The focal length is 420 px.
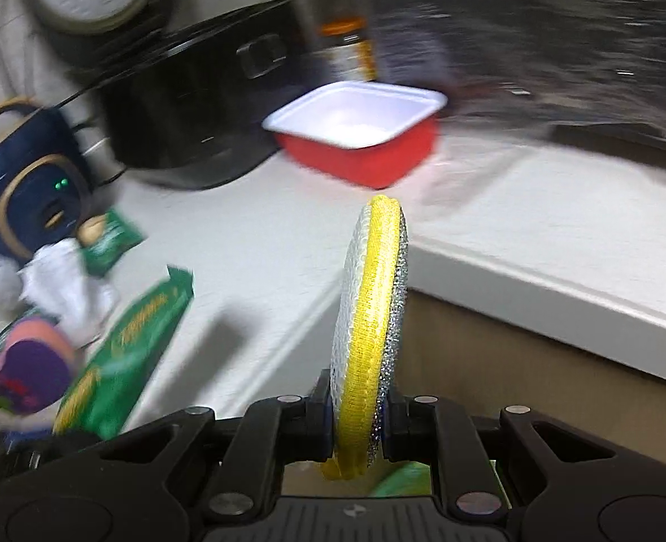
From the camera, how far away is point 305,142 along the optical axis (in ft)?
1.286

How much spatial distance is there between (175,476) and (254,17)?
441 mm

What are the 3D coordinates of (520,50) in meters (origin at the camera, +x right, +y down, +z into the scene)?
(0.150, -0.182, 0.283)

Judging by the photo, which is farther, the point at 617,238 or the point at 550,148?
the point at 550,148

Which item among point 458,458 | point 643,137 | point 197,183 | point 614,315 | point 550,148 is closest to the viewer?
point 458,458

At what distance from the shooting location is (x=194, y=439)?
0.075 m

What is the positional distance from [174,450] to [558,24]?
34.4 centimetres

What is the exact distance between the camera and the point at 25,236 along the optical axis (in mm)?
374

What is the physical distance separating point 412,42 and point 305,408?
362 millimetres

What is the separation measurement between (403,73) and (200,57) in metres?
0.202

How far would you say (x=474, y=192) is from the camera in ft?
1.068

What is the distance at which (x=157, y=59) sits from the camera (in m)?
0.351

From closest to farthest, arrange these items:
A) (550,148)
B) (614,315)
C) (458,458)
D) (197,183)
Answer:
(458,458) < (614,315) < (550,148) < (197,183)

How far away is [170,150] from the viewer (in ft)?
1.377

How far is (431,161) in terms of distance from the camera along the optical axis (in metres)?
0.374

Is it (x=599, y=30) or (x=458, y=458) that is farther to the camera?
(x=599, y=30)

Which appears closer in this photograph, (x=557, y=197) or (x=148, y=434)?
(x=148, y=434)

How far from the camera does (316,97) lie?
17.61 inches

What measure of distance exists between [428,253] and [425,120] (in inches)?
5.22

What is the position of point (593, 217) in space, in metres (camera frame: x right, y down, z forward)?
(0.195, -0.041, 0.269)

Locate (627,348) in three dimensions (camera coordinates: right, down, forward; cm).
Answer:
(19.5, 5.1, 22.4)

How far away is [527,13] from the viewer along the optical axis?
0.253 m

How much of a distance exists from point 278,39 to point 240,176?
16.1 centimetres
